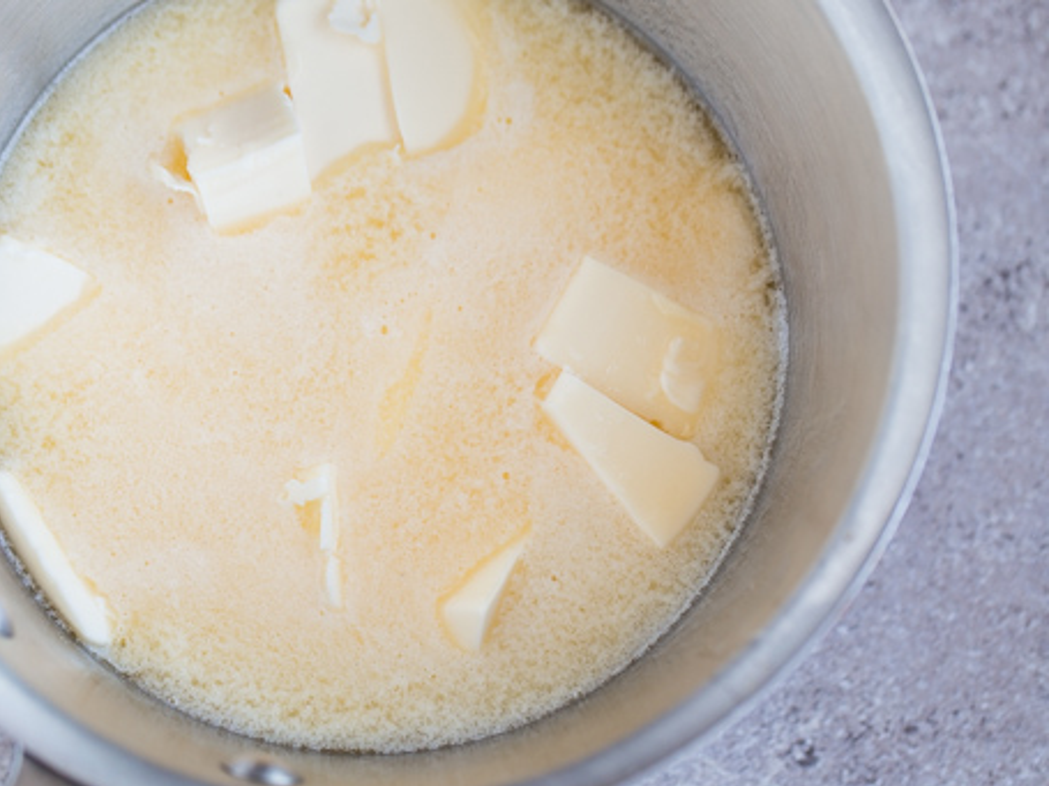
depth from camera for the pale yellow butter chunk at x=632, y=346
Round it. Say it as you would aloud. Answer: Twelve inches.
